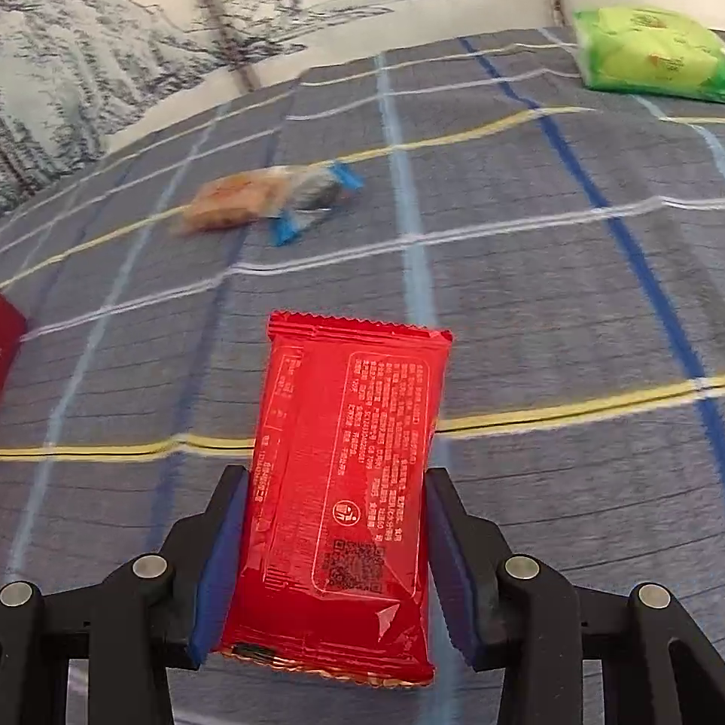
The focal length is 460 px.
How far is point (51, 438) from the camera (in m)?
0.23
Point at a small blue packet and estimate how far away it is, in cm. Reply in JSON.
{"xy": [324, 186], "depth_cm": 25.7}
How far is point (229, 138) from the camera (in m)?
0.42
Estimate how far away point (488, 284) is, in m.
0.19
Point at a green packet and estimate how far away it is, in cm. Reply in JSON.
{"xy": [630, 50], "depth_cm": 23.7}
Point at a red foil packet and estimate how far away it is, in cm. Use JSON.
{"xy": [333, 556], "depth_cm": 10.4}
